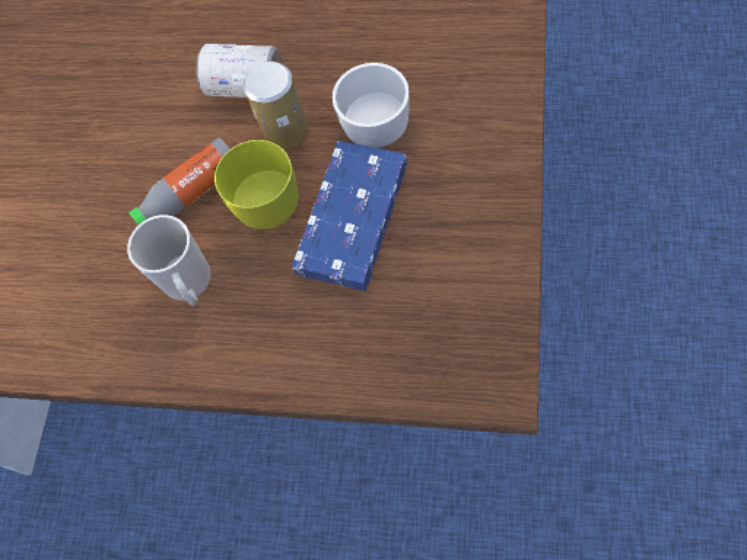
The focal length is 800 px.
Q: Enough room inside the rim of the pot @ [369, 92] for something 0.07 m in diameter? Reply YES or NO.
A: YES
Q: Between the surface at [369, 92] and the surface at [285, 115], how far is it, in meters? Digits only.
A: 0.15
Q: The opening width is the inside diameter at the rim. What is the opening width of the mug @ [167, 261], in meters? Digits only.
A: 0.07
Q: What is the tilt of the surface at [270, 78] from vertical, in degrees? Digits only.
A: 90
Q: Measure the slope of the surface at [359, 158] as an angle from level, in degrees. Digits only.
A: 0
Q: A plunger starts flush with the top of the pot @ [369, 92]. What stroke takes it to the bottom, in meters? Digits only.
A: 0.05
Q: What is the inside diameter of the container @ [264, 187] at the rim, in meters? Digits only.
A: 0.10
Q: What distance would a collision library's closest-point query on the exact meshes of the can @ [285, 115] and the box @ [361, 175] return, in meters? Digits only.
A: 0.06
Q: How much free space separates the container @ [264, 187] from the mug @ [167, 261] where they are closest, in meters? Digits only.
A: 0.06
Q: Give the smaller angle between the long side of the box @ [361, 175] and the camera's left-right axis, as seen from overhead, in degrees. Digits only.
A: 73
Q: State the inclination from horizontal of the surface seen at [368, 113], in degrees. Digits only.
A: 0
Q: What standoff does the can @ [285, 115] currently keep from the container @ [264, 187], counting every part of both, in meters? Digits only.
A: 0.03
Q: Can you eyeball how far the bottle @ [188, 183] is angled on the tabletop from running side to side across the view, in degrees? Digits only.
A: 39
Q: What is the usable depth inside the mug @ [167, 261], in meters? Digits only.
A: 0.10
